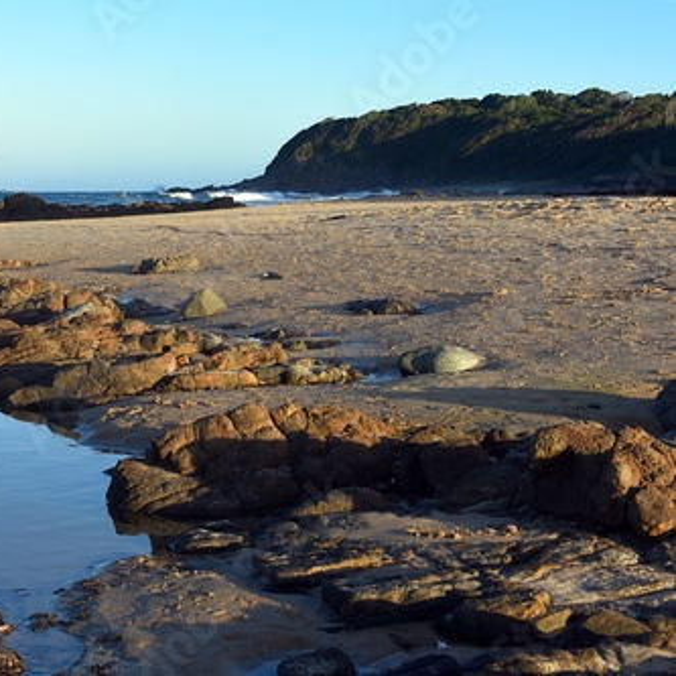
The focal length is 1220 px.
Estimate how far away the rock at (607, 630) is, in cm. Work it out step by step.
Opposite edges: (563, 635), (649, 628)
Actual size ≈ 33.9 cm
Size in pixels = √((649 − 563)² + (635 − 628)²) = 86 px
Depth = focal length × actual size / size in pixels = 1220 × 33.9 / 86 = 480.9 cm
